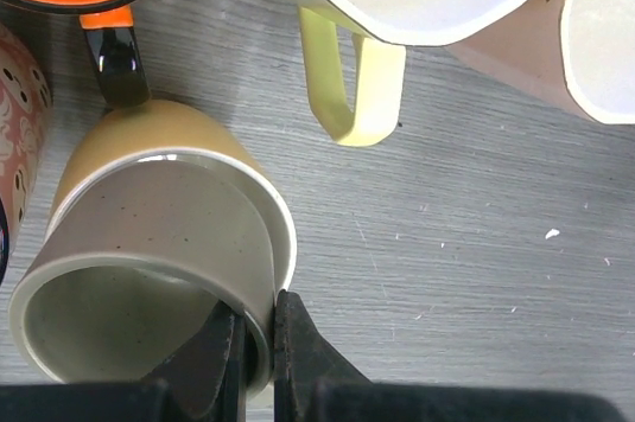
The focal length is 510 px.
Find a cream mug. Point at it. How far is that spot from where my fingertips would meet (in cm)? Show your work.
Where the fingertips would meet: at (257, 300), depth ≈ 14.9 cm
Cream mug: at (172, 223), depth ≈ 12.4 cm
Forward = object depth - fingertip depth = 12.4 - 14.9 = -2.5 cm
Right of the fingertips ≈ -2.0 cm
Down from the fingertips ≈ -2.2 cm
Distance = √(forward² + right² + down²) = √((-2.5)² + (-2.0)² + (-2.2)²) = 3.9 cm
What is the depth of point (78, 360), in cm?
14.4
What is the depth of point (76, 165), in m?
0.162
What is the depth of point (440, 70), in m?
0.264
